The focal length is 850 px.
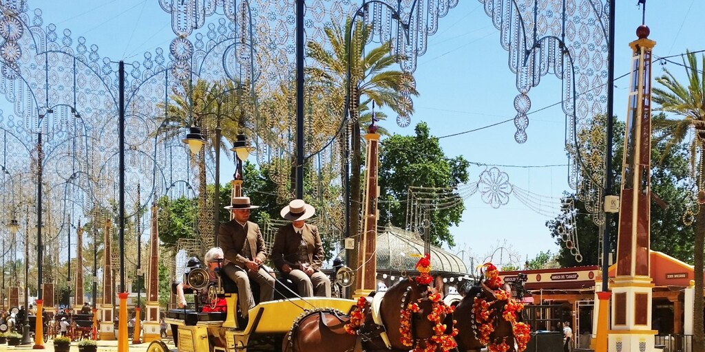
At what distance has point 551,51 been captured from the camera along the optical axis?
1638cm

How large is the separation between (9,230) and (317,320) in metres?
26.6

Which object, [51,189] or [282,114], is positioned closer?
[282,114]

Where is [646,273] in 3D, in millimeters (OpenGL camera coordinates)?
(5009, -1658, -14492)

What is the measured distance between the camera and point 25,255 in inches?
1419

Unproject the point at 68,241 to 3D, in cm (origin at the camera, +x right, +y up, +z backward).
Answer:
(-1231, -285, -3691)

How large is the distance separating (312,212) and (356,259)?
1696 centimetres

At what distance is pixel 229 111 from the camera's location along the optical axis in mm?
20141

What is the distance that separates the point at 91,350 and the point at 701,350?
1863 centimetres

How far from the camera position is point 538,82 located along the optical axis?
53.0 feet

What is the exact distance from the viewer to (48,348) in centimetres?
2869

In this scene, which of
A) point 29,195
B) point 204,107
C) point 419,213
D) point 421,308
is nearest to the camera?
point 421,308

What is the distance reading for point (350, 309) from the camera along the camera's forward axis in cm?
1029

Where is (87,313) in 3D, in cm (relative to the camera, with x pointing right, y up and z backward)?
(-1371, -710, -4400)

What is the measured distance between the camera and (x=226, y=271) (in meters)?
10.8

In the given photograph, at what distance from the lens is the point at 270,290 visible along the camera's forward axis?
10.7m

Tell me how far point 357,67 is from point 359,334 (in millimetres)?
9475

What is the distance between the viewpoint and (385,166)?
152ft

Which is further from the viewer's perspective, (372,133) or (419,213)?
(419,213)

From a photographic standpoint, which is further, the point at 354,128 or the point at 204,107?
the point at 354,128

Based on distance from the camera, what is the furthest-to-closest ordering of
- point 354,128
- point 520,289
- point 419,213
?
1. point 419,213
2. point 354,128
3. point 520,289

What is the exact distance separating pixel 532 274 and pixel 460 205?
6200 mm

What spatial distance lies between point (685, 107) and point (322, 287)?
62.4 feet
